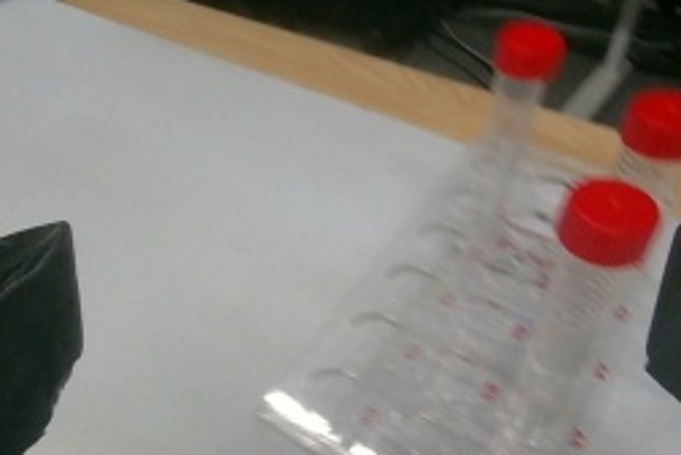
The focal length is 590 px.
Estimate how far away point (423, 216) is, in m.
0.218
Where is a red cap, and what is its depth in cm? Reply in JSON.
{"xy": [612, 216], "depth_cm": 13.1}
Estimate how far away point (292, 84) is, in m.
0.424
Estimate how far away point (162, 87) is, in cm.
43.0
